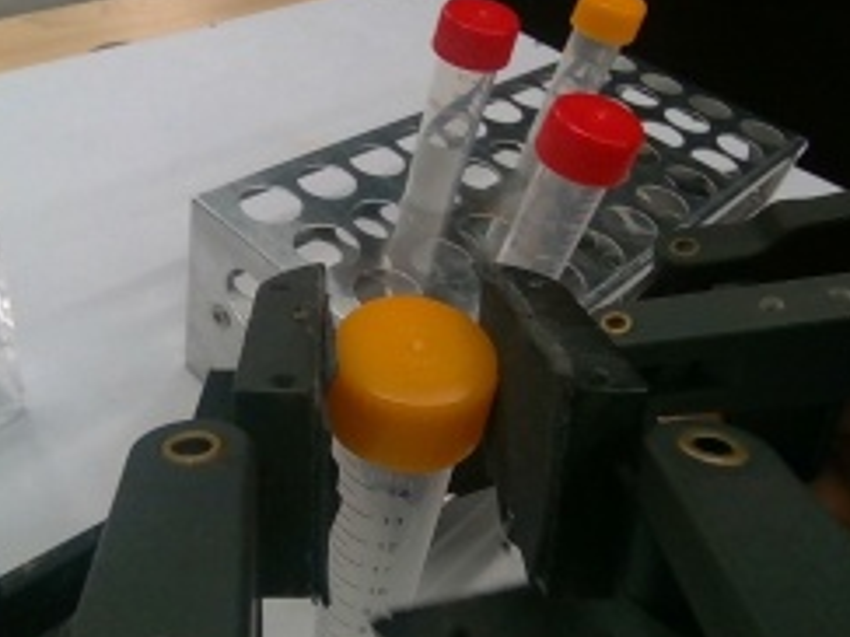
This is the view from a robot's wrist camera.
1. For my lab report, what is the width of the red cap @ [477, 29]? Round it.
0.02 meters
